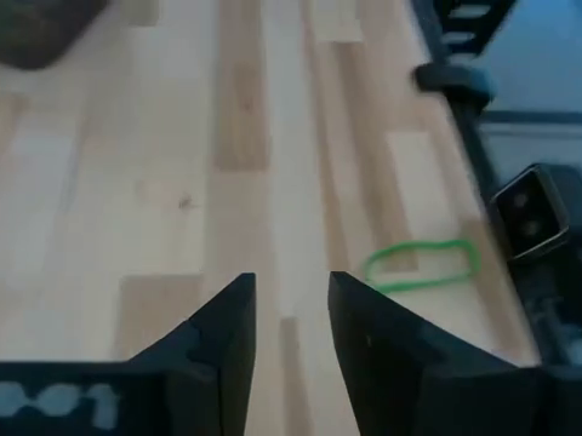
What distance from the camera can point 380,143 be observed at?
285mm

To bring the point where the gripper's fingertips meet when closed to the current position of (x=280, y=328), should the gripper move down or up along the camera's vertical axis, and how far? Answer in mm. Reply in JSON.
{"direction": "down", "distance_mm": 40}

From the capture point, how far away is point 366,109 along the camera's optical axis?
30.2 centimetres

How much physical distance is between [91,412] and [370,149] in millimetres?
266

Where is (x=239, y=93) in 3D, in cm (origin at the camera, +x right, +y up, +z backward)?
(-4.0, 9.6, -30.3)

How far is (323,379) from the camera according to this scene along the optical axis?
20.3 cm

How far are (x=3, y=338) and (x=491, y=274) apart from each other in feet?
0.910

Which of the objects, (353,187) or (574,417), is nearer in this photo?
(574,417)

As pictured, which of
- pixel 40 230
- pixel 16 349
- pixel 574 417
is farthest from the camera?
pixel 40 230

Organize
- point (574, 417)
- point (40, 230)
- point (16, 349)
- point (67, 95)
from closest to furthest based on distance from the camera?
point (574, 417)
point (16, 349)
point (40, 230)
point (67, 95)

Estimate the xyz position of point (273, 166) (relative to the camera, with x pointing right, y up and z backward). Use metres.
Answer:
(-0.012, 0.035, -0.269)

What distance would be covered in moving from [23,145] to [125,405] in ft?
0.959

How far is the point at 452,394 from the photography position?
0.175ft

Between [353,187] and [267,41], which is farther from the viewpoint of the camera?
[267,41]

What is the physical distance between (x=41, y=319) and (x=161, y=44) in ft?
0.783

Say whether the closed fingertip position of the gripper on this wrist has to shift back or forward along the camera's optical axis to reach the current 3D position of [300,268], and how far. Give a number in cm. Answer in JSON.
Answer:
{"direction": "forward", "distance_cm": 12.3}

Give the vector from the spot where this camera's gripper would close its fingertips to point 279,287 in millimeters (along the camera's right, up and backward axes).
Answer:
(-9, -20, -116)

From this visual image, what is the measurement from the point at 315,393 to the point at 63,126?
9.72 inches

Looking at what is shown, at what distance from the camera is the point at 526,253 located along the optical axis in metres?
0.234

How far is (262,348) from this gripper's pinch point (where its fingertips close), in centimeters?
11.1

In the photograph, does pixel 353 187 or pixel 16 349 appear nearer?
pixel 16 349

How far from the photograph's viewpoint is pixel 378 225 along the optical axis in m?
0.250

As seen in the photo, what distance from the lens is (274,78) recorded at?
12.40 inches

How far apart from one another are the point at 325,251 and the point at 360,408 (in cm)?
15.6

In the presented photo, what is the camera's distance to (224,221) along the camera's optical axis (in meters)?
0.245

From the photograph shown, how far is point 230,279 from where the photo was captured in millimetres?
225

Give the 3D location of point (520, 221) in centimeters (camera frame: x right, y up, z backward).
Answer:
(13.3, -0.2, -23.8)
